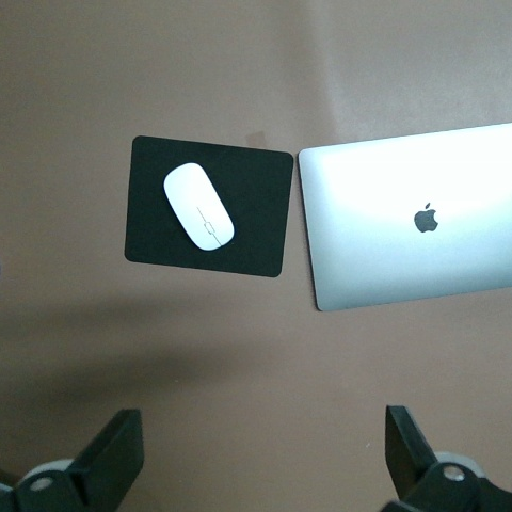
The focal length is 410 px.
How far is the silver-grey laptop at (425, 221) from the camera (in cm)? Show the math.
True size ≈ 20.8 cm
Edges: (415, 136), (435, 296)
Apparent size = √((435 - 415)² + (296 - 136)²) = 161 px
Distance = focal length · true size / apparent size = 410 · 20.8 / 161 = 53.0 cm
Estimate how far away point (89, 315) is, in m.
0.544
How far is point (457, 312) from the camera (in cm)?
55.2
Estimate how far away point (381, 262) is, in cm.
53.7
